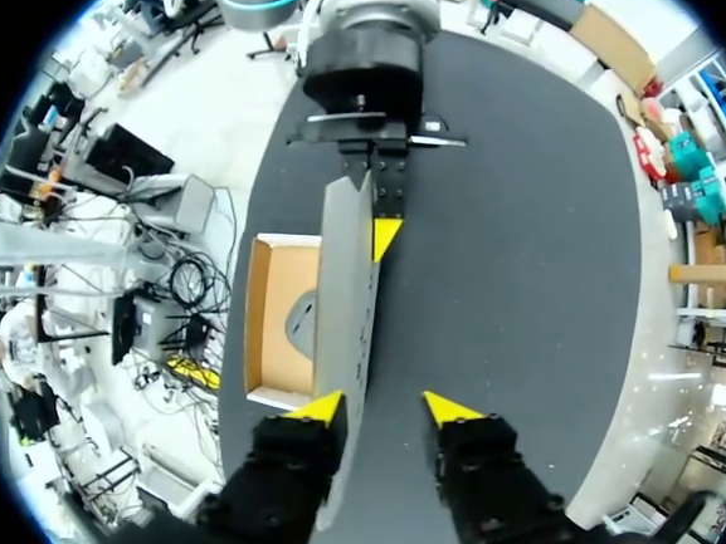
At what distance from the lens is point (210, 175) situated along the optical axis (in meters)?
1.178

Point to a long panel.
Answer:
[346, 298]

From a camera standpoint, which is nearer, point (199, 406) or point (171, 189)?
point (171, 189)

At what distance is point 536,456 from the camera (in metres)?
0.277

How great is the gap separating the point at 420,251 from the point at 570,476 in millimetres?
524

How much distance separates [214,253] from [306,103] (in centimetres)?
89.0

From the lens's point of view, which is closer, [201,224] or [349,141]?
[349,141]

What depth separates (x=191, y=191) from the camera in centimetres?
88.7

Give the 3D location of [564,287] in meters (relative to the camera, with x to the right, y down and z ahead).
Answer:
(0.292, 0.016, 0.303)

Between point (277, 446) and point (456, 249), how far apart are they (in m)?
0.299

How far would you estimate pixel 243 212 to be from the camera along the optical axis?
103.4cm

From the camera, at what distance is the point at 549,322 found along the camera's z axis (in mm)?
299

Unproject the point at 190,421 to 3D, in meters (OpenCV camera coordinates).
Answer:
(-1.000, 0.809, 1.073)

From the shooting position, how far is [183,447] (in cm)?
106.0

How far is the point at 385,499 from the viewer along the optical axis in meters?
0.286

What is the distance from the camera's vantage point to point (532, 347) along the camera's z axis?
0.298m

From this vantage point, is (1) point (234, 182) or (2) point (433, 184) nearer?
(2) point (433, 184)

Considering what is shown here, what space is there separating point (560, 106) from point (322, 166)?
0.476 metres
